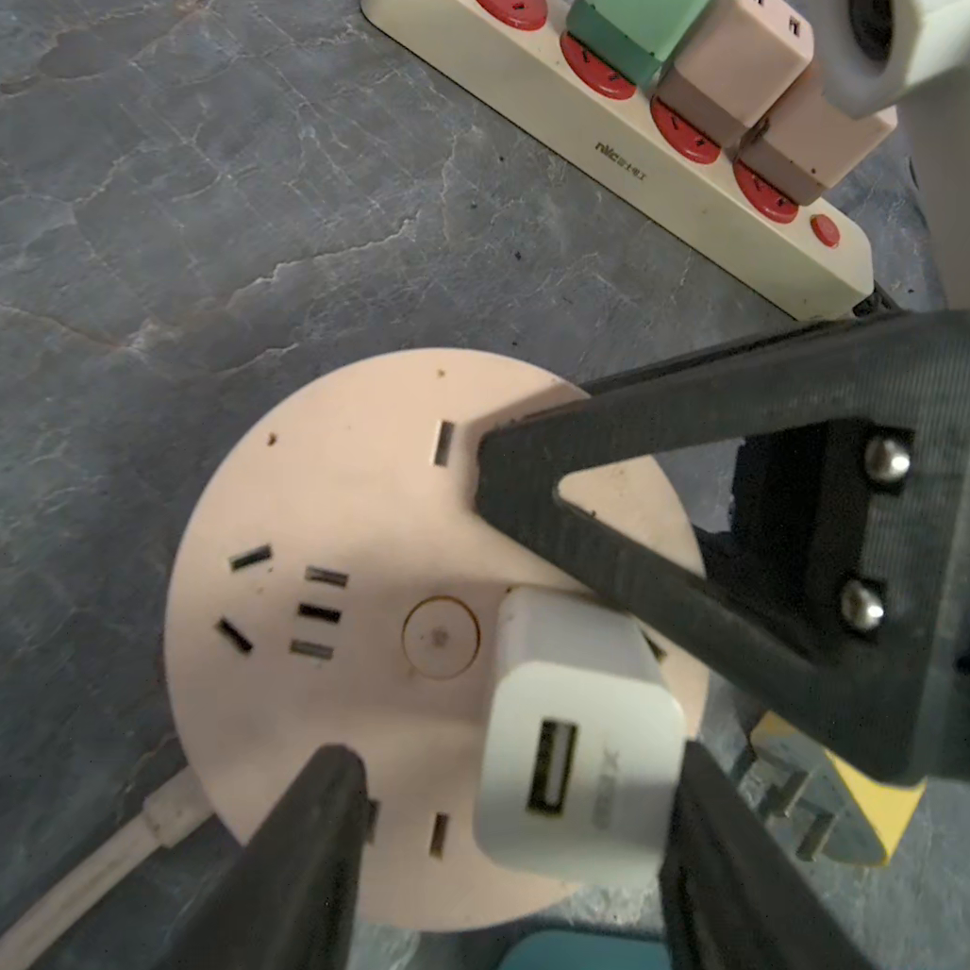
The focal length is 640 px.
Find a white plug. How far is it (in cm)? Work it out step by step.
Location: (586, 713)
Opposite edges: (488, 726), (682, 750)
Size in pixels = sqrt((682 - 488)^2 + (750 - 726)^2) = 195 px
Actual size: about 2.4 cm
Depth = focal length * actual size / size in pixels = 640 * 2.4 / 195 = 7.9 cm
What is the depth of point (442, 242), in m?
0.224
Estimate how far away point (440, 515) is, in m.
0.110
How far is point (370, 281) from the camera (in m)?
0.204
